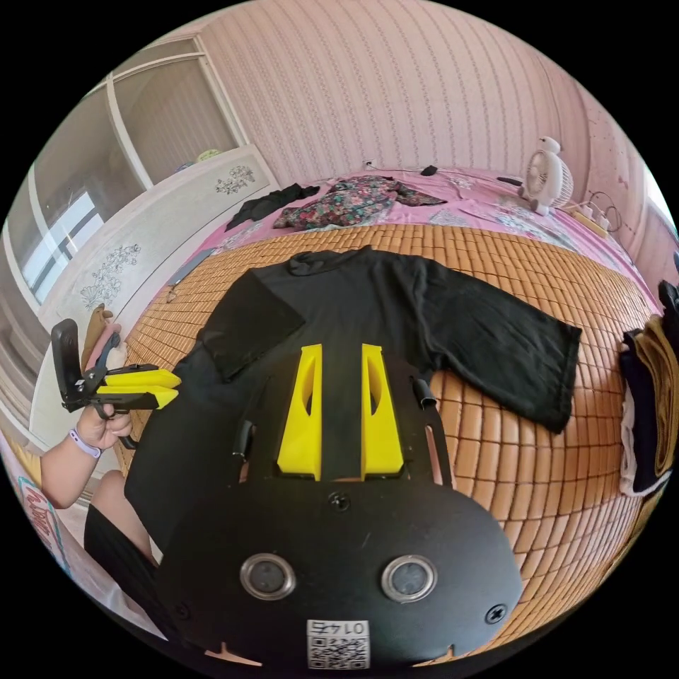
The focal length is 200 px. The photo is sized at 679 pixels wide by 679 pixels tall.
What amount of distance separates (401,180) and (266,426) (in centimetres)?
102.1

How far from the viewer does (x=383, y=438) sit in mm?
65

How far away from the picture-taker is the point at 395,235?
0.383 m

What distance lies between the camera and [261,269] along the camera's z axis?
0.422m

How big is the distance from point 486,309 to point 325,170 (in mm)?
1533

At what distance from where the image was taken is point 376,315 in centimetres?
26.6

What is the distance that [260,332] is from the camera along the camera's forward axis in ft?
0.981

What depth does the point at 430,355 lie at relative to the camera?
8.15 inches

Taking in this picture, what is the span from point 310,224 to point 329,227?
0.215 feet

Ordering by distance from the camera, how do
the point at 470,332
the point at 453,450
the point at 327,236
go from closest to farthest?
the point at 453,450
the point at 470,332
the point at 327,236

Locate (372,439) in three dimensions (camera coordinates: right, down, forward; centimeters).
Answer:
(1.1, 3.3, 6.5)

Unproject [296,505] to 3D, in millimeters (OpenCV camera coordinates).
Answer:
(-12, 42, 43)

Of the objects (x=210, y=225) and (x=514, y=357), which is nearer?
(x=514, y=357)

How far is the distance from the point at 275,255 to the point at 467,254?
0.452m

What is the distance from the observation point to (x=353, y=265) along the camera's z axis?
33.8 cm

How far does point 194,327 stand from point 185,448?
0.952 feet

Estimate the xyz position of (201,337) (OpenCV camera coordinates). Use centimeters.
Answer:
(-27.2, -1.8, 33.6)

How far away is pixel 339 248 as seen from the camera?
409mm

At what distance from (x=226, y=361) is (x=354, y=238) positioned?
36.8cm

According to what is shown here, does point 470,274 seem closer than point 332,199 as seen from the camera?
Yes

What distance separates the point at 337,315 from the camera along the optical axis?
28.4cm

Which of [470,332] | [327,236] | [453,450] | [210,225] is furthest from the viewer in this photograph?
[210,225]

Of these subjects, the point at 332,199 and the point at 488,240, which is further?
the point at 332,199
